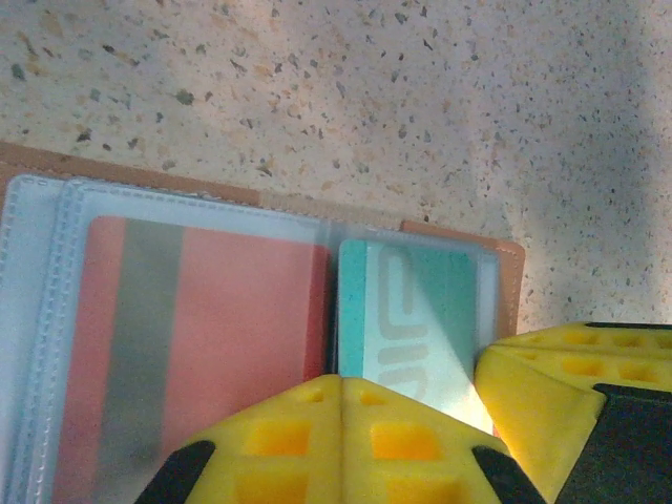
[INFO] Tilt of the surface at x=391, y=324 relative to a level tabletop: 3°
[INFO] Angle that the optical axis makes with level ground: 61°
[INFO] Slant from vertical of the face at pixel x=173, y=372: 87°
